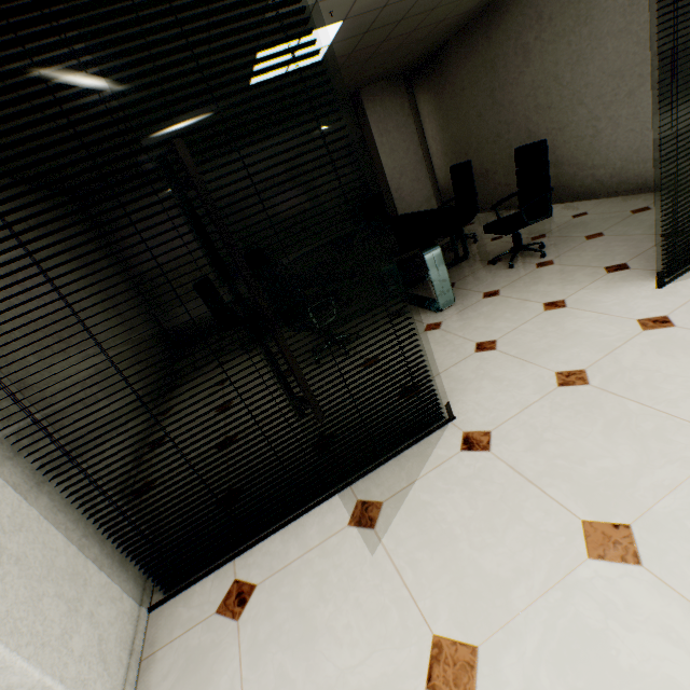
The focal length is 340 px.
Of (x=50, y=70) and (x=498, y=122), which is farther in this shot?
(x=498, y=122)

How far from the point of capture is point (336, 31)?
380 centimetres

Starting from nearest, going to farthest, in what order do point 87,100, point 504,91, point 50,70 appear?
point 50,70, point 87,100, point 504,91

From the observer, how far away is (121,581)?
5.84 ft

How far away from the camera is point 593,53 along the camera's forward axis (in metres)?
4.29

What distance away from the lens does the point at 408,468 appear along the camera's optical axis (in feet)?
6.61

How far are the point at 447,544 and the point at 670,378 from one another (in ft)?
4.95

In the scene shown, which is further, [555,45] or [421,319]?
[555,45]

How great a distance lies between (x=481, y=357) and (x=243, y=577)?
2151mm

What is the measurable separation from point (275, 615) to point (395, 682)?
61 centimetres

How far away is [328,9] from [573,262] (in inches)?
135

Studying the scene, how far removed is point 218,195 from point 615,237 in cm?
631

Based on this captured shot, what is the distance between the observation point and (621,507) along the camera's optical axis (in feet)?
4.62

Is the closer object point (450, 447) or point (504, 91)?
point (450, 447)

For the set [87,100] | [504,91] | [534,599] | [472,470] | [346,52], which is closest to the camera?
[534,599]

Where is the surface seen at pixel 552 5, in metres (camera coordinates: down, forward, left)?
(-4.35, 4.43, -2.66)

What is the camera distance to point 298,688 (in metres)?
1.29

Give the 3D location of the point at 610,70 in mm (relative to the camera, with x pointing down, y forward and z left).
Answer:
(-3355, 4219, -3250)

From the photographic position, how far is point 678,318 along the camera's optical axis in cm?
224

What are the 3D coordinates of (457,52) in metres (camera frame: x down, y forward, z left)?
(-5.05, 5.96, -1.95)

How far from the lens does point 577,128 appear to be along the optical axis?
191 inches

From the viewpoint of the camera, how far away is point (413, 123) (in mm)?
7133

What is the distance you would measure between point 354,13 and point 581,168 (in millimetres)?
3793
